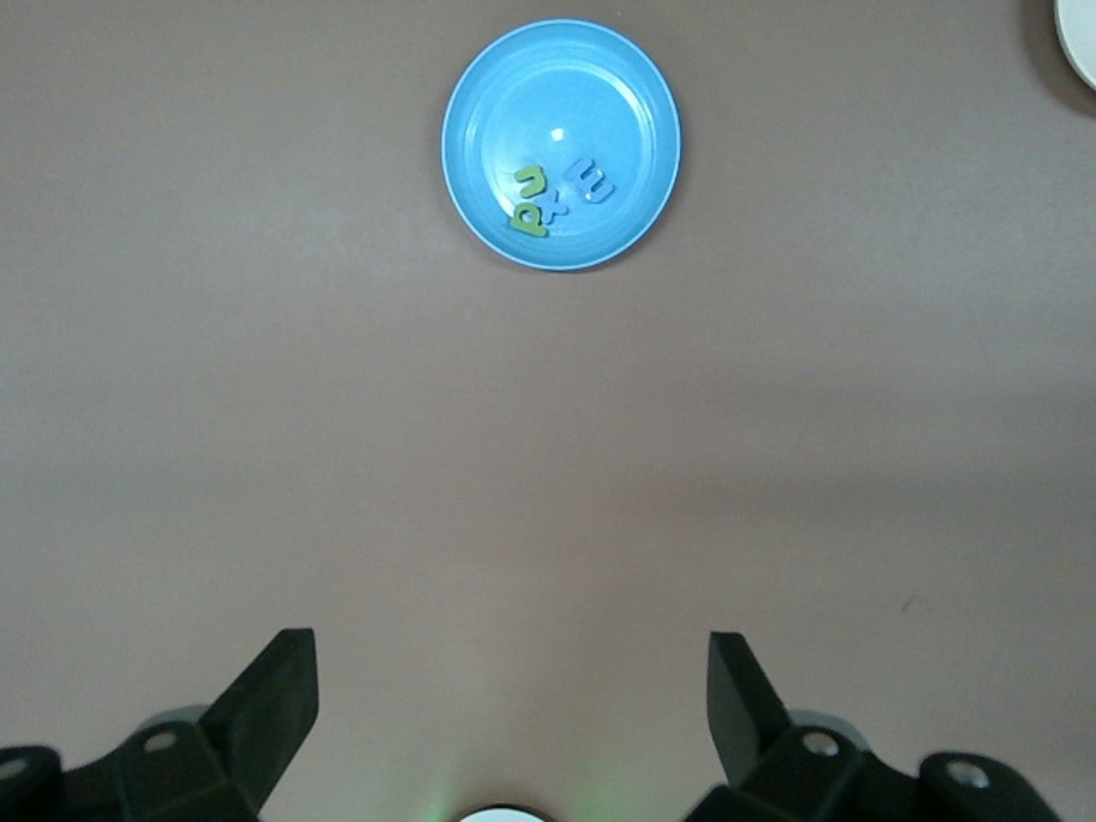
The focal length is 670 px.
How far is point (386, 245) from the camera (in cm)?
59.4
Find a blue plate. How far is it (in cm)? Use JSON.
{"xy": [560, 132], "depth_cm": 56.4}
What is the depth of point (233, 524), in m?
0.650
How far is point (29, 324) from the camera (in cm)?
62.5
